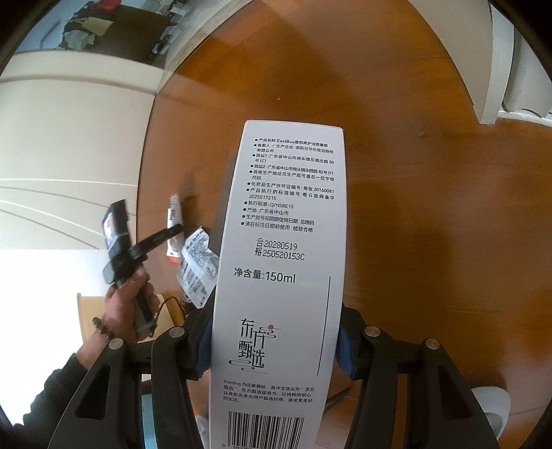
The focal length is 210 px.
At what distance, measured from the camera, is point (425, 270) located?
0.429 ft

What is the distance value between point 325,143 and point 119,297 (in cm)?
30.2

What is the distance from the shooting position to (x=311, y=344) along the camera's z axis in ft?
0.268

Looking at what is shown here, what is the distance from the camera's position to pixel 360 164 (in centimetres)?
16.4

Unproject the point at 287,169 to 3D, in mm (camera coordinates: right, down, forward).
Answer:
(7, -33, 100)

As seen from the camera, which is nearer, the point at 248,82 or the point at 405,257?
the point at 405,257

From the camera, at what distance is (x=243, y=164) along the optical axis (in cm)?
10.2

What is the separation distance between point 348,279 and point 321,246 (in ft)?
0.333

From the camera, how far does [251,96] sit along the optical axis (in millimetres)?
259

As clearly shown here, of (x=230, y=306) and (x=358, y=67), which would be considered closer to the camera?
(x=230, y=306)

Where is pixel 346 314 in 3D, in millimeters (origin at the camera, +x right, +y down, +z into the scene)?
(33, 36, 89)

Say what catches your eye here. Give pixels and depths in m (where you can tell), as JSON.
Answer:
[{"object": "tall white carton", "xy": [286, 225], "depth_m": 0.093}, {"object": "crumpled printed wrapper", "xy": [197, 266]}]

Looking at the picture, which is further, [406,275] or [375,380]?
[406,275]

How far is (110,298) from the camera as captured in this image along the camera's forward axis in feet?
0.756

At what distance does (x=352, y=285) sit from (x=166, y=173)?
50.5cm

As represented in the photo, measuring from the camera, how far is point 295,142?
0.340 feet

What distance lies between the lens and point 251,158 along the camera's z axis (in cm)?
10.2

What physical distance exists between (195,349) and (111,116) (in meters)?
1.049
